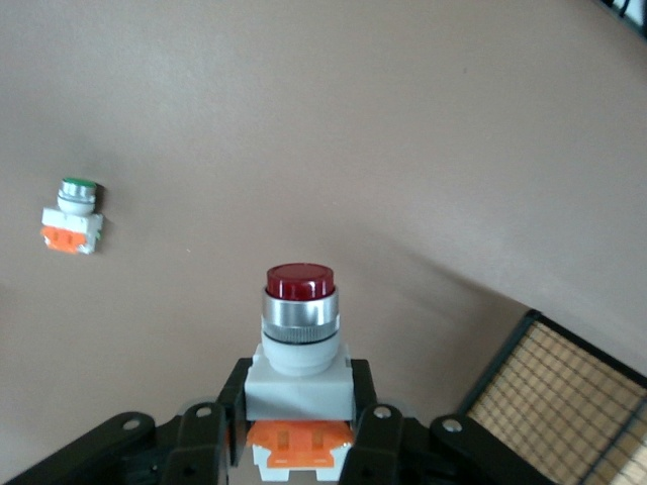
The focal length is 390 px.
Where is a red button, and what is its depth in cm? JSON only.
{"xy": [295, 282], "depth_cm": 13.0}
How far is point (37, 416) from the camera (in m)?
0.40
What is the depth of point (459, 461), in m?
0.10
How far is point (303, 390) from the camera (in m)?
0.13
